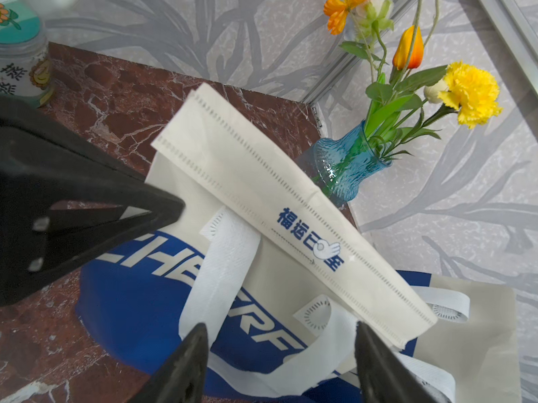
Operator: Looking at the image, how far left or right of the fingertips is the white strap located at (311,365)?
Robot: right: 22 mm
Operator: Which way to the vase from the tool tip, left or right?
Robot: right
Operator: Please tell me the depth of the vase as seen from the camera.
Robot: 384 mm
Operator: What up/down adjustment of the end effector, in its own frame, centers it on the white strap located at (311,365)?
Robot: down: 87 mm
